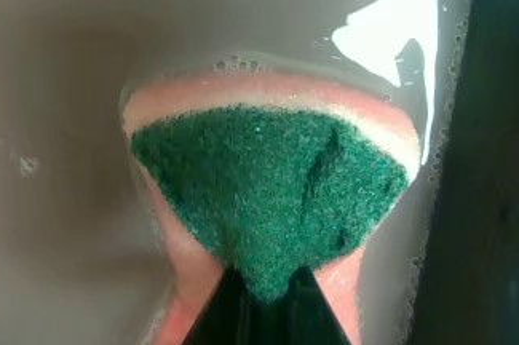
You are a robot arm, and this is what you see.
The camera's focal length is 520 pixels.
For a two-finger grasp, how wide is the green sponge seen at column 283, row 187?
Answer: roughly 3.8 cm
